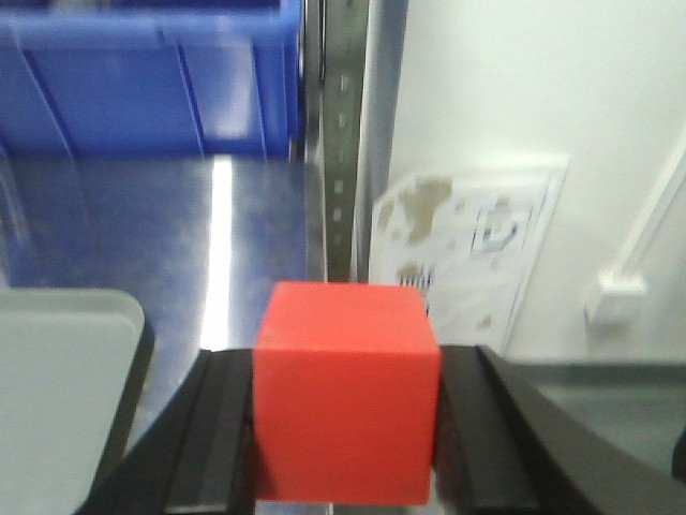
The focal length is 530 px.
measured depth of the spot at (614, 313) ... 100.1 cm.
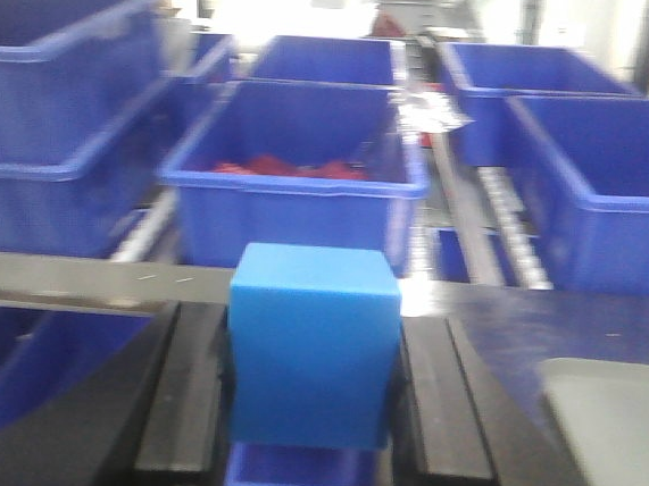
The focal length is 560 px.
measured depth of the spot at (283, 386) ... 11.7 cm.
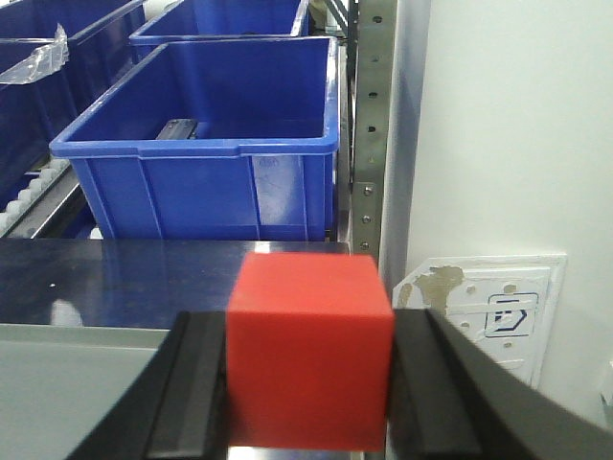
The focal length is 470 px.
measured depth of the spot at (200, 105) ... 97.4 cm.
